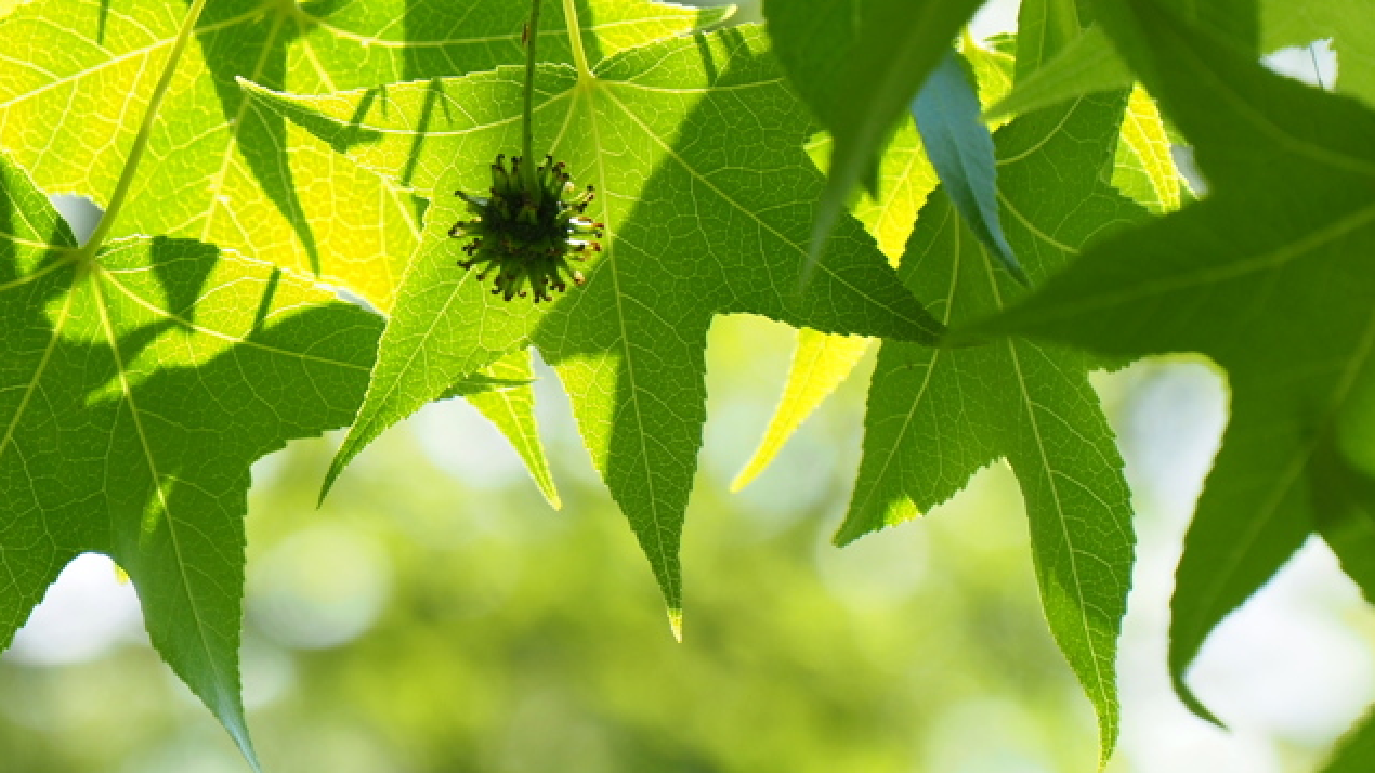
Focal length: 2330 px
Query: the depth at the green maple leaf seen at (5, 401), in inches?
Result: That's 16.6 inches.
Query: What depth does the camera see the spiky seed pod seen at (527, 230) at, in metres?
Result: Estimated at 0.408 metres.
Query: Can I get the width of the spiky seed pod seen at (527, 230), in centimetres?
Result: roughly 2.6 centimetres
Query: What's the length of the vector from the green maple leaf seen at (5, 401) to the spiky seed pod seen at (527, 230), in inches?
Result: Estimated: 4.0 inches.
